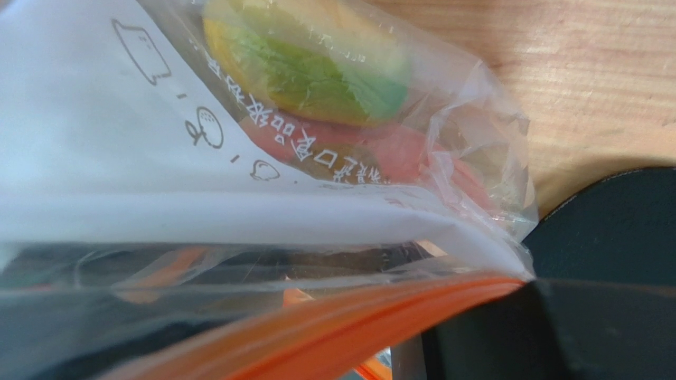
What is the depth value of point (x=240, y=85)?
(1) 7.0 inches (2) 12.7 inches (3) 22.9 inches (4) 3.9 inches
1
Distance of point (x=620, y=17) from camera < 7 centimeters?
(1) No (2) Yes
1
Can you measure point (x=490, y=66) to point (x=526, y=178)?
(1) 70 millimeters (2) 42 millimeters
1
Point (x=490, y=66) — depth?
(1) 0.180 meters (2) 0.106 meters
1
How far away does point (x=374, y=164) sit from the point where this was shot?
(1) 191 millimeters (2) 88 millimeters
1
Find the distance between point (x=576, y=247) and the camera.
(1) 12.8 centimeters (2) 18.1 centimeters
2
